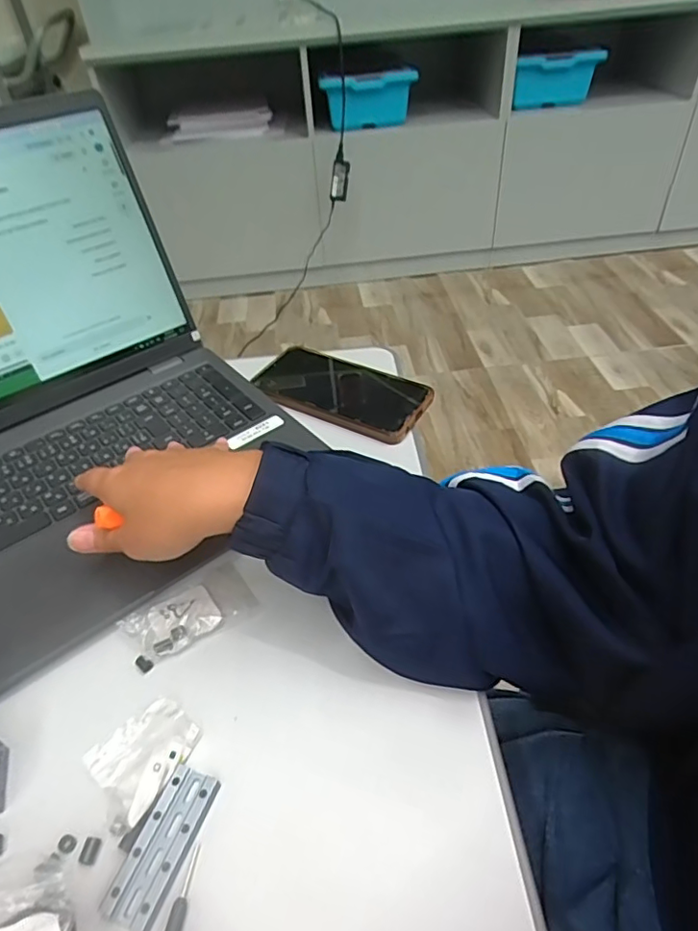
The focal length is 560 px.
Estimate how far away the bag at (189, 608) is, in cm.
35.5
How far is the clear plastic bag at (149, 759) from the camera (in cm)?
29.0
